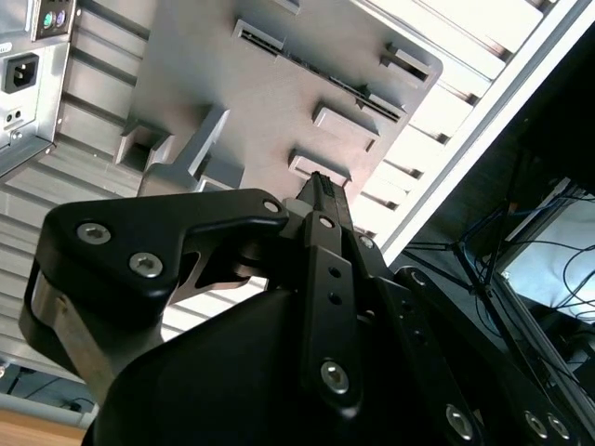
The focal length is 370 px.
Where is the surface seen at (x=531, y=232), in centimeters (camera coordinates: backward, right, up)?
(-121.4, 78.2, -4.2)

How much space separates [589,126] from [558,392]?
0.730 meters

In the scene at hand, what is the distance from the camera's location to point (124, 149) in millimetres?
295

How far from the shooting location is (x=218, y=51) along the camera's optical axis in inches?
11.35

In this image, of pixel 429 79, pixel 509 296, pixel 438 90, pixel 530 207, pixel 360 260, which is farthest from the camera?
pixel 509 296

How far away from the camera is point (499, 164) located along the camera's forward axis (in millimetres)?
1215

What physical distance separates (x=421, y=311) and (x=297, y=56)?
248mm

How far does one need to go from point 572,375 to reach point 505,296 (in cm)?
30.6

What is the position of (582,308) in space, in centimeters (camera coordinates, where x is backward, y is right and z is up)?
(-142.4, 112.0, -34.8)

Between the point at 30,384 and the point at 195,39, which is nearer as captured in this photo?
the point at 195,39

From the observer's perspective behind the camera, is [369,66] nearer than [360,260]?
No

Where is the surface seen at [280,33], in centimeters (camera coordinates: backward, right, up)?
(-28.1, -1.2, 14.3)

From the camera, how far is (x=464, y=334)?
0.101 meters

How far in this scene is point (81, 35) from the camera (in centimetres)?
28.7

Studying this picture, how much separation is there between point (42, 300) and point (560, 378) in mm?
1314

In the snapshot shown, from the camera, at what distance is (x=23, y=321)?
0.089m

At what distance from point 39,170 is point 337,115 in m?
0.288

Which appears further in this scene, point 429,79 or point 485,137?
point 485,137

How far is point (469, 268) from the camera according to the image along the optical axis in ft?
3.834

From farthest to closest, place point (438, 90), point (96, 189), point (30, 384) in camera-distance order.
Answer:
1. point (30, 384)
2. point (96, 189)
3. point (438, 90)

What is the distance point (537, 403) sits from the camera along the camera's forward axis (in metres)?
0.085

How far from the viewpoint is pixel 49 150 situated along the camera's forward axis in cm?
32.3
